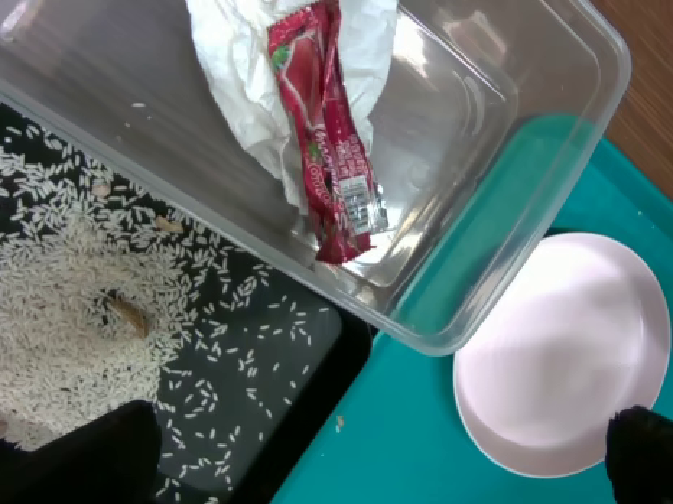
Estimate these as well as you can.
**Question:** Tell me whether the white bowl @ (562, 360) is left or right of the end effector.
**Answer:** Right.

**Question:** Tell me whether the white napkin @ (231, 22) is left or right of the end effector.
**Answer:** Left.

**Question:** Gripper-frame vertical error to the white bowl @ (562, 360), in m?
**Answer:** 0.157 m down.

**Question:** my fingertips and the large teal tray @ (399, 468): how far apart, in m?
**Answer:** 0.271 m.

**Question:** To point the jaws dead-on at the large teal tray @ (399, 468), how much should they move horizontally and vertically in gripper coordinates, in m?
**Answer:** 0.010 m to the right, 0.212 m down.

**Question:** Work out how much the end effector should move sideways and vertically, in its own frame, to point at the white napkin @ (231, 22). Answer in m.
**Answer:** 0.079 m to the left, 0.077 m up.

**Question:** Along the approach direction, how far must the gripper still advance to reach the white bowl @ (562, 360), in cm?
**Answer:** 22.3 cm.

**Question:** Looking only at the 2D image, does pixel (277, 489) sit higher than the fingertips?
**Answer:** No.

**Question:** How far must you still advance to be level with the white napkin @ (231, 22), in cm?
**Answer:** 19.6 cm.

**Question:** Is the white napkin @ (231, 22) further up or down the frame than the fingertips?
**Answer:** Up.

